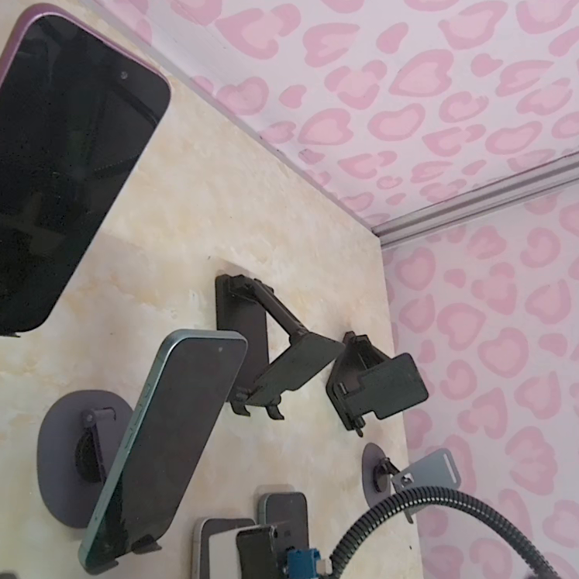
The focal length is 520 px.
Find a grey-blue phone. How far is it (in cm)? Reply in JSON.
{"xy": [189, 382], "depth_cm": 29.6}
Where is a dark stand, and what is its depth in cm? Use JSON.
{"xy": [246, 298], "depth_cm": 51.1}
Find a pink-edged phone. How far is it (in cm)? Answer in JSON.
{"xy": [70, 111], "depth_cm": 21.4}
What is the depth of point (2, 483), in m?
0.298
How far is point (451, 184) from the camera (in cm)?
81.6
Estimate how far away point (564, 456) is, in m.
0.725
